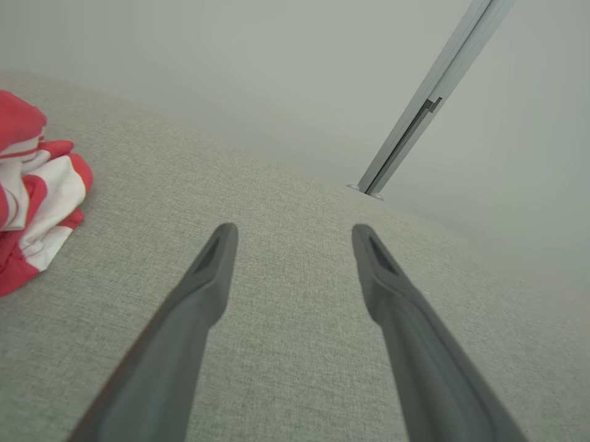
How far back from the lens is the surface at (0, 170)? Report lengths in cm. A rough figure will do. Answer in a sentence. It's about 17 centimeters away.
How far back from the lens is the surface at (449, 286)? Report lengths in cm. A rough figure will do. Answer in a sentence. It's about 33 centimeters away.
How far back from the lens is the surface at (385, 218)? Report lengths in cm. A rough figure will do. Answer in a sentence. It's about 40 centimeters away.
